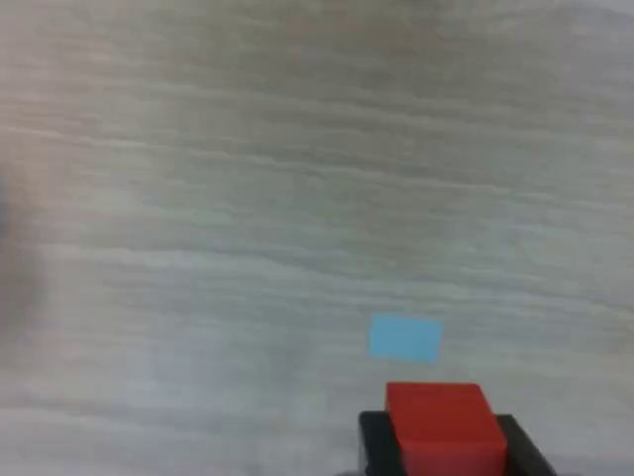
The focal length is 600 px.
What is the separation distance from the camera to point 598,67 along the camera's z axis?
0.629 ft

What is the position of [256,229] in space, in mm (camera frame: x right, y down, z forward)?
(-22, -4, 221)

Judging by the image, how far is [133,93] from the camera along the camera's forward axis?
0.202m

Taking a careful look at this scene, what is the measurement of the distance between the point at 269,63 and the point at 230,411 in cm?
14.4

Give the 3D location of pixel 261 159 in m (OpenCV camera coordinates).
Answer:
(-0.019, -0.028, 0.210)

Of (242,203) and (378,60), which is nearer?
(378,60)

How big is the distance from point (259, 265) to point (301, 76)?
71mm

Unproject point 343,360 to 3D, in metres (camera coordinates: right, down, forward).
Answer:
(0.011, 0.048, 0.244)

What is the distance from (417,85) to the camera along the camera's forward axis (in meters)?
0.197

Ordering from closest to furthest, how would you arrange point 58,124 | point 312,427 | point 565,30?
point 565,30 < point 58,124 < point 312,427

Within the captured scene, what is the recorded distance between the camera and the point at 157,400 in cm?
25.6

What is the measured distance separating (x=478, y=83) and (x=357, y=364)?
0.384 ft

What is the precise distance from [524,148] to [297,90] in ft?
0.256

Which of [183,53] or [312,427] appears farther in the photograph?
[312,427]

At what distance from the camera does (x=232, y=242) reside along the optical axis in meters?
0.224

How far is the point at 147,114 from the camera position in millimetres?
205

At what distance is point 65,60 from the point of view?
0.199 meters

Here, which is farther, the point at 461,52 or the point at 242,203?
the point at 242,203

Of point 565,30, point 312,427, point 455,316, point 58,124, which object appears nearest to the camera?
point 565,30

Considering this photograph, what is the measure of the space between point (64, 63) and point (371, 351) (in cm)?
15.1

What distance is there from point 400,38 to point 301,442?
0.558 feet

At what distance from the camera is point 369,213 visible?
0.216m

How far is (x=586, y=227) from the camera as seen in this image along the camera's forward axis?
0.705ft
